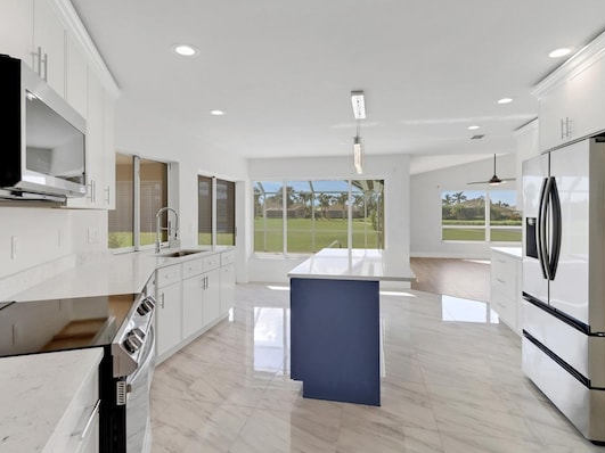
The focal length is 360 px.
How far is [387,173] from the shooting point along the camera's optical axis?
6666mm

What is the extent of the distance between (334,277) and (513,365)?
203cm

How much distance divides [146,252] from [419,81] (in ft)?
10.7

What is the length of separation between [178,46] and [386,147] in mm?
4248

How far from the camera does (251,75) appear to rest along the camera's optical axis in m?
2.83

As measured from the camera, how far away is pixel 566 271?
233 centimetres

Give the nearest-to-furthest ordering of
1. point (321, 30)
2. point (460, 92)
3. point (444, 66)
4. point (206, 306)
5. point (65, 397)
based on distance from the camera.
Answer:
point (65, 397) < point (321, 30) < point (444, 66) < point (460, 92) < point (206, 306)

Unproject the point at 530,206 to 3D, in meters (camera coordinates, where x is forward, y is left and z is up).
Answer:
(2.87, -1.80, 0.16)

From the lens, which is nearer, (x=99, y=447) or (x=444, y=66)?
(x=99, y=447)

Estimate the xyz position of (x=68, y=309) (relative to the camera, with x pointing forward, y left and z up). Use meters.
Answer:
(1.59, 1.03, -0.36)

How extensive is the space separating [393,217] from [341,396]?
444cm

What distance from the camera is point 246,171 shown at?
7125mm

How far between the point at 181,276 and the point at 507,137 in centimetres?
474

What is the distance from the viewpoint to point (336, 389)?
106 inches

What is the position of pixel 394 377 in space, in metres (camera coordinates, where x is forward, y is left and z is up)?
(3.05, -0.78, -1.27)

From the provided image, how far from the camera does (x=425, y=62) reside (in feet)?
8.48

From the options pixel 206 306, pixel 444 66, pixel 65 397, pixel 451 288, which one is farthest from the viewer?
pixel 451 288

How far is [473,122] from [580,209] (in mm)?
2453

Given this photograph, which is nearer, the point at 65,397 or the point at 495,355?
the point at 65,397

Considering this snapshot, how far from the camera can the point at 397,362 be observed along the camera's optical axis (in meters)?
3.34

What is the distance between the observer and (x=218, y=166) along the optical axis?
582 centimetres

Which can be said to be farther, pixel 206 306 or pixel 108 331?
pixel 206 306

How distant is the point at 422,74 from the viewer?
111 inches
